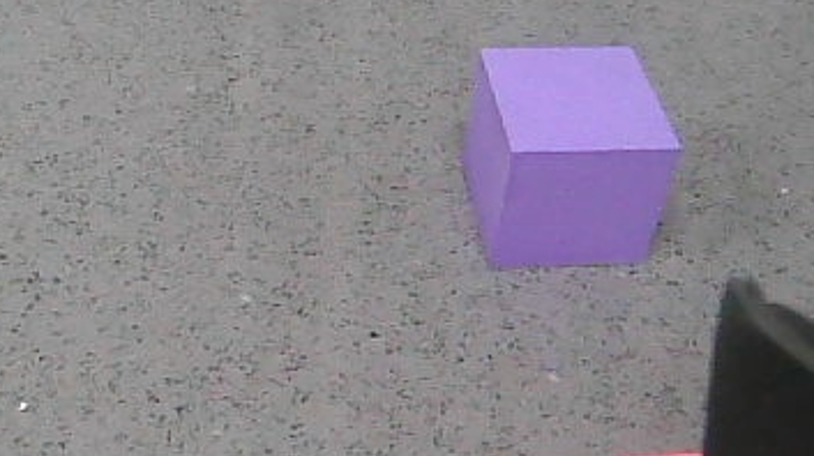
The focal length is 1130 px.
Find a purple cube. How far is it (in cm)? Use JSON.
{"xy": [573, 153], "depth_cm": 39.2}
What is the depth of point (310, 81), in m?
0.513
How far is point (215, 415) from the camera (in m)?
0.373
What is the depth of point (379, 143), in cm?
48.1
